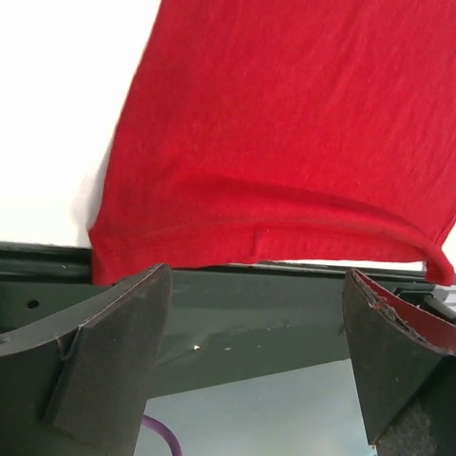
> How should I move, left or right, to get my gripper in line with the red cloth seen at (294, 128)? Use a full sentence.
Relative to my fingers, the red cloth seen at (294, 128) is on my right.
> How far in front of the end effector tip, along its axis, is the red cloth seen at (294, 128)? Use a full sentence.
In the gripper's forward direction, the gap from the tips to the red cloth seen at (294, 128) measures 157 mm.
